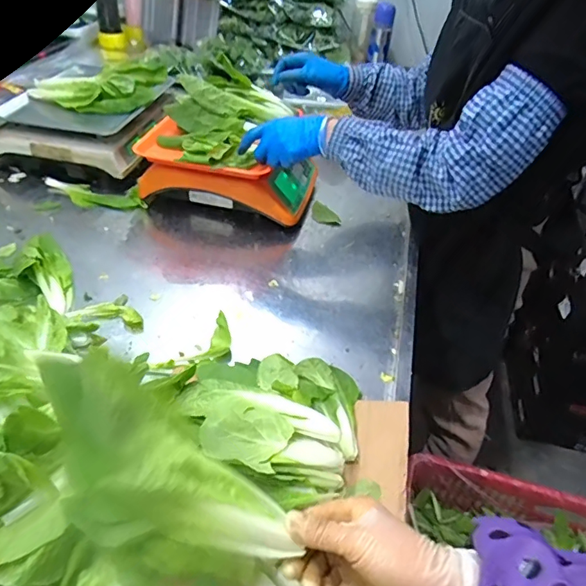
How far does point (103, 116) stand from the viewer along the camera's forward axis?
91.9cm

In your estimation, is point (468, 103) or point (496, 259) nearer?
point (468, 103)

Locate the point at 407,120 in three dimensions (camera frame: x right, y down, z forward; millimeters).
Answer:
(209, -313, 902)

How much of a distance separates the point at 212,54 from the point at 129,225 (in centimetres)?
68.9

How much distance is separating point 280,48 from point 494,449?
4.127 feet

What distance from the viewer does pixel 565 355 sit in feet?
4.238

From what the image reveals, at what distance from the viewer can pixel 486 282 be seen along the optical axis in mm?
815

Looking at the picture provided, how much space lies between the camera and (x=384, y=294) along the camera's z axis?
2.485 ft

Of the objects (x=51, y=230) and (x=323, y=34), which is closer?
(x=51, y=230)

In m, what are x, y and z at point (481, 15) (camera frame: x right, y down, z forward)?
(0.233, -0.344, 0.614)

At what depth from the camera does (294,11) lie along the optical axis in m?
1.368

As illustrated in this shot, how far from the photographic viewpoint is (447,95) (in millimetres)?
688

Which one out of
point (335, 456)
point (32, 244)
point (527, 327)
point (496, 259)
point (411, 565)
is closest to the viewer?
point (411, 565)

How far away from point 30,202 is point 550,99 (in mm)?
819

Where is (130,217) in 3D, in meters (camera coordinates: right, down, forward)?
(-0.278, -0.130, 0.850)

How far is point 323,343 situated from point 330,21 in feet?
3.514

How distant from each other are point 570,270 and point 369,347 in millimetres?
904

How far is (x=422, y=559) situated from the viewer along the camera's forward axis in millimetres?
330

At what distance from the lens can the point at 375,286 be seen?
769 mm

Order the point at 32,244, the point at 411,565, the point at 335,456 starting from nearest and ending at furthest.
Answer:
the point at 411,565
the point at 335,456
the point at 32,244

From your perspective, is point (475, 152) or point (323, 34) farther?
point (323, 34)

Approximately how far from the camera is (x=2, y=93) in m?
1.122

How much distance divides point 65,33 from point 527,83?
1.371 m
